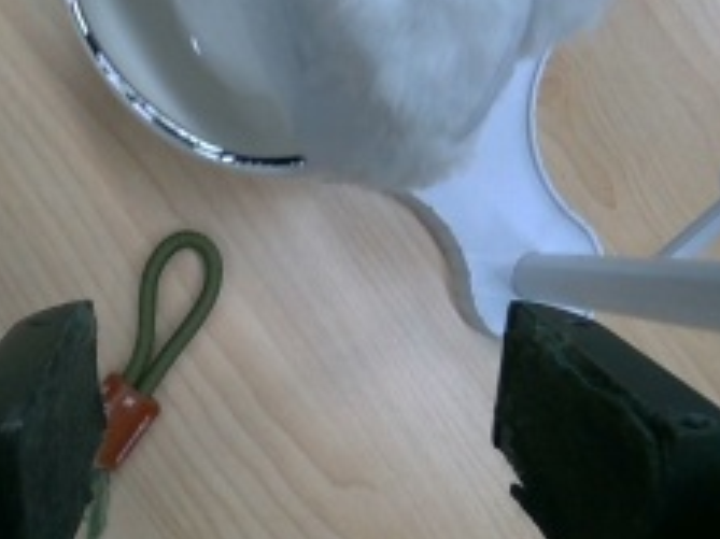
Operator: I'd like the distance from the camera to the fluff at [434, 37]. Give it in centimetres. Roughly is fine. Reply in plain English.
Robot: Close to 14 centimeters.
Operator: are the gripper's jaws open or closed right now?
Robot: open
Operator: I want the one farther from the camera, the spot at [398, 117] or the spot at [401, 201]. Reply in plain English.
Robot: The spot at [401, 201] is farther.
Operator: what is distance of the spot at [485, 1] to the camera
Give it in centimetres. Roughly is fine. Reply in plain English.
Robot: 14 centimeters from the camera.
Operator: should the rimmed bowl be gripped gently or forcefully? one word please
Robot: gently
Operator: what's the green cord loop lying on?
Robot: it's lying on the light wood surface.
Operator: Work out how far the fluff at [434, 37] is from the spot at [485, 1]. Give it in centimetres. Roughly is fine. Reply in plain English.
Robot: approx 1 centimeter
